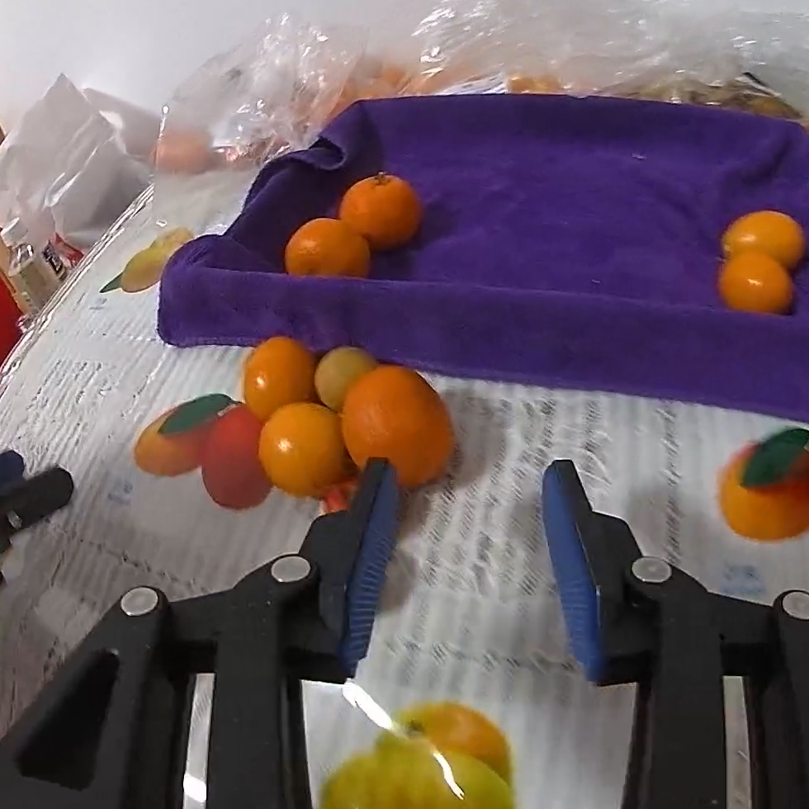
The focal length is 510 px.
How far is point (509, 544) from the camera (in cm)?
15.7
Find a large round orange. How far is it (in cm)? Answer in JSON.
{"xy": [395, 418], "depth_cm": 15.7}
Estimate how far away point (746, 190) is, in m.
0.263
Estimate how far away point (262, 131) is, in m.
0.349
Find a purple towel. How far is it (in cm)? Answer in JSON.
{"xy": [564, 257], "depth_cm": 24.3}
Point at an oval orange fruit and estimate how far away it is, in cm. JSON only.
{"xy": [280, 366], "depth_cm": 18.8}
